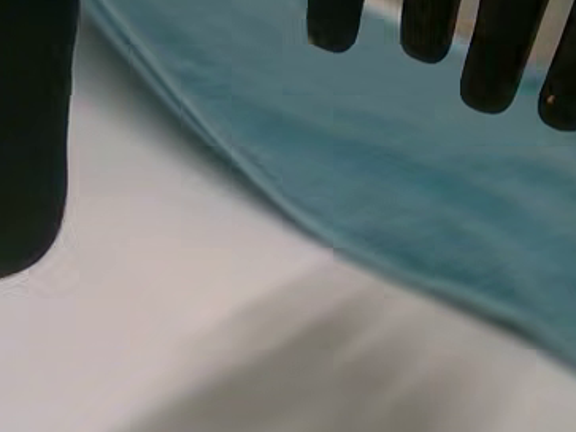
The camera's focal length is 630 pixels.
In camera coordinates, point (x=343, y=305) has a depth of 13 inches.
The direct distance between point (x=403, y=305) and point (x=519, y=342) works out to 3 inches.
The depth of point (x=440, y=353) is 13 inches.
